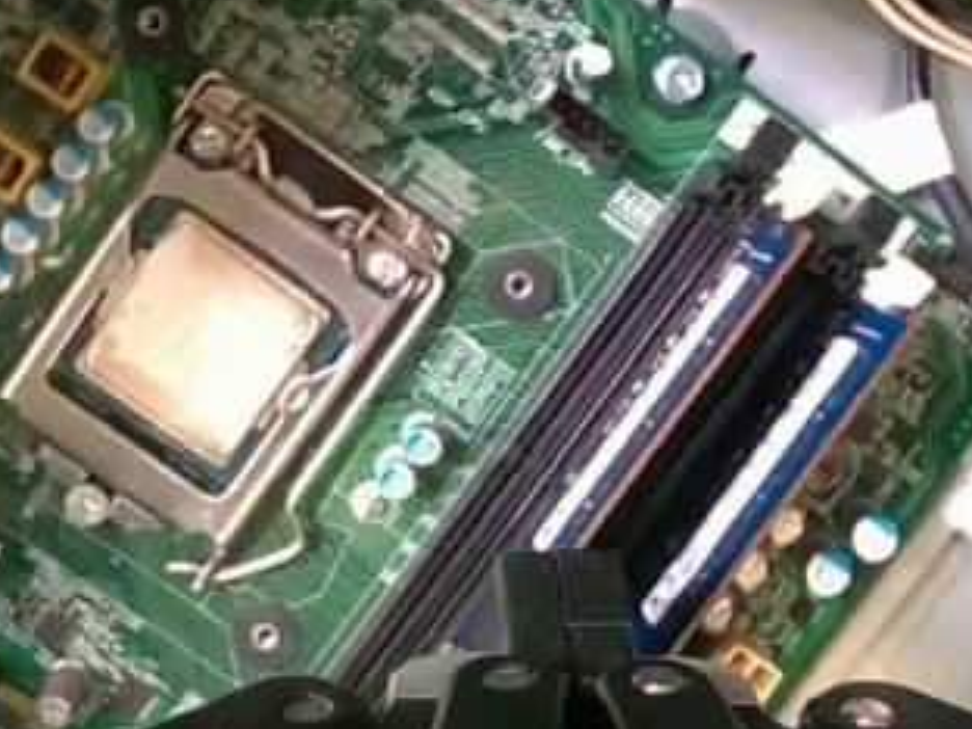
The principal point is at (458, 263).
Compute the position of the processor socket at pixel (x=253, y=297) relative to the camera in cm. Axis convention: x right, y down, z forward.
-3.4, 0.6, 20.3
